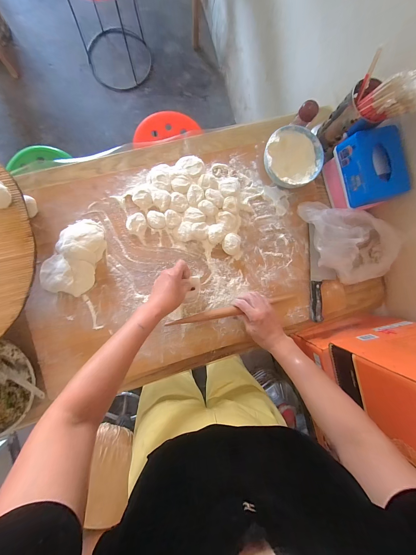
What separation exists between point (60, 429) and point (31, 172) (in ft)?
1.87

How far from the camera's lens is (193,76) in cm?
145.7

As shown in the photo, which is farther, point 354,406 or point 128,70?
point 128,70

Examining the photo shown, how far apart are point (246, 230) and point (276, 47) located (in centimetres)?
76.7

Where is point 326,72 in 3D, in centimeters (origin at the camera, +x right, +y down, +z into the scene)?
(35.3, -61.1, 70.2)

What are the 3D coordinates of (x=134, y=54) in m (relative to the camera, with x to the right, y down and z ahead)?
(-0.391, -1.184, 1.249)

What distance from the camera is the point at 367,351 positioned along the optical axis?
473 mm

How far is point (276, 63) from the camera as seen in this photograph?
891 millimetres

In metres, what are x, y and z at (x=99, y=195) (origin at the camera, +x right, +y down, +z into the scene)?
(-0.272, -0.206, 0.589)

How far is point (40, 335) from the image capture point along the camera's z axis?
55.5 centimetres

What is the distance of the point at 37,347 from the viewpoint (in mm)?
552

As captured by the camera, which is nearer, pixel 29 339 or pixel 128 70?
pixel 29 339

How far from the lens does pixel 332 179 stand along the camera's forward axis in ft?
2.10

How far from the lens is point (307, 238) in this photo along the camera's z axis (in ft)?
2.10

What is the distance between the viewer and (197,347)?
60.1 cm

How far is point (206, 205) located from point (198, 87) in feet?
4.32

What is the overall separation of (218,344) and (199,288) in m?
0.15

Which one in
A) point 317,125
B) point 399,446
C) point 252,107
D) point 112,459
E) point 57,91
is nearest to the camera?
point 399,446

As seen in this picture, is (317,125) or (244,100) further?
(244,100)

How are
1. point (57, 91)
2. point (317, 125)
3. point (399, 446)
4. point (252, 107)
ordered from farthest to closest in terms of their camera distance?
point (57, 91) → point (252, 107) → point (317, 125) → point (399, 446)

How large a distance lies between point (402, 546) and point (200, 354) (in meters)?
0.43

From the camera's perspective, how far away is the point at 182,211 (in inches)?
23.53

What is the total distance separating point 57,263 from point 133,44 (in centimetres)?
134.5
